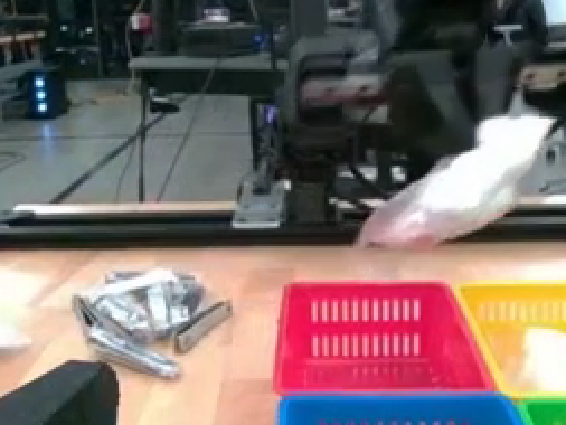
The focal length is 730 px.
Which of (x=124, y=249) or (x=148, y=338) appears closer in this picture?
(x=148, y=338)

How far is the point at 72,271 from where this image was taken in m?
0.731

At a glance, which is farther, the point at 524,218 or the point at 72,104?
the point at 72,104

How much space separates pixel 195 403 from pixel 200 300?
15.3 centimetres

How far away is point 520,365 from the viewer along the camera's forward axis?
502 mm

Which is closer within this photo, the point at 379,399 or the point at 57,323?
the point at 379,399

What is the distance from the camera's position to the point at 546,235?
78.5 cm

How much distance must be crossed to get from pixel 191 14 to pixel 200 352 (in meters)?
0.663

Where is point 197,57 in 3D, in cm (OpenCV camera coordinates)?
(-12.2, -22.2, 104.9)

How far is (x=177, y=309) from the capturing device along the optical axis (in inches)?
23.79

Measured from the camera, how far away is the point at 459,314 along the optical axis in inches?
18.97

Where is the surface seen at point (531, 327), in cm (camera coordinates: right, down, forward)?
(18.5, 8.6, 53.9)

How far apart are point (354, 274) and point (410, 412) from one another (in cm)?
34.1

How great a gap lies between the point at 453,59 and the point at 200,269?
1.261ft

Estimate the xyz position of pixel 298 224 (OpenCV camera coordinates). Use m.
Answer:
(0.017, 0.014, 0.799)

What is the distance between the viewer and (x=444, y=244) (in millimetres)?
786

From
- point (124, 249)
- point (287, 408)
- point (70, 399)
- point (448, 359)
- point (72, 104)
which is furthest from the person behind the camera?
point (72, 104)

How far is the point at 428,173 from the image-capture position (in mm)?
422

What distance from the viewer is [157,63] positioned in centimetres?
104.8

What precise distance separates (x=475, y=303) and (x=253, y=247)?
30.9 centimetres

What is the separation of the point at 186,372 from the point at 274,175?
331 millimetres

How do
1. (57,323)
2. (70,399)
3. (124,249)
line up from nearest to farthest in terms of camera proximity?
(70,399) → (57,323) → (124,249)

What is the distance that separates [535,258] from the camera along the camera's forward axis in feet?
2.411
